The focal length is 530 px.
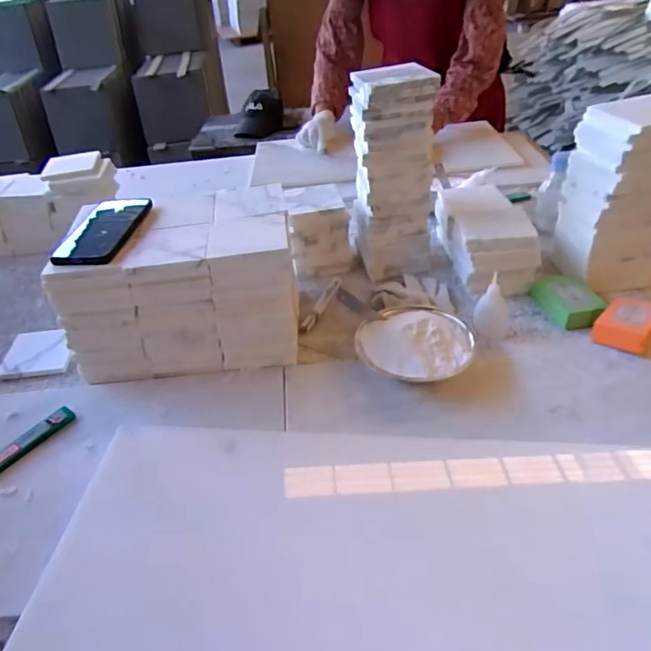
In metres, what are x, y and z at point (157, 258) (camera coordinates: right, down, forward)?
(-0.209, -0.083, 0.646)

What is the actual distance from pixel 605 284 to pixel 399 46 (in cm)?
93.7

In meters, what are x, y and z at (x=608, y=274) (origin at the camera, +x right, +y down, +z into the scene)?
(0.413, -0.075, 0.805)

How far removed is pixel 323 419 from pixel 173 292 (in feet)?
0.811

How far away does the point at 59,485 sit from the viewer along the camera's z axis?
599mm

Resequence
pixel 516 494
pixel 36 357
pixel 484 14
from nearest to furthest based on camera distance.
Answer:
pixel 516 494 → pixel 36 357 → pixel 484 14

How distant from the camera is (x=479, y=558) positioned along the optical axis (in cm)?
46.5

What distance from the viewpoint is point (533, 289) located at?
0.816 meters

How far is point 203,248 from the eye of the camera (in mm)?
661

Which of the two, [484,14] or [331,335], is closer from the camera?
[331,335]

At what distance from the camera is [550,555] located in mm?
470

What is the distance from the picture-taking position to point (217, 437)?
2.020 feet

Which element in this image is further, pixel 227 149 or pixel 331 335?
pixel 227 149

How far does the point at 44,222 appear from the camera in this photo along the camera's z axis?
1.034m

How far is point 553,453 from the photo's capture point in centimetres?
59.9

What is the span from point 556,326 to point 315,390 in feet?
1.183

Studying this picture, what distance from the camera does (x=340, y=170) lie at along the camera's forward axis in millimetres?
1327

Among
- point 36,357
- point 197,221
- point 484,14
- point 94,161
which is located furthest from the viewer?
point 484,14

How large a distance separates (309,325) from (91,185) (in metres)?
0.529

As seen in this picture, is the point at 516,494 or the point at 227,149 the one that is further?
the point at 227,149

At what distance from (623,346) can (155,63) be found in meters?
2.569

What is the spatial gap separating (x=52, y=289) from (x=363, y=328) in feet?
1.306

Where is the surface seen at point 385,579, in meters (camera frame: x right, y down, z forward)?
(0.053, 0.227, 0.478)
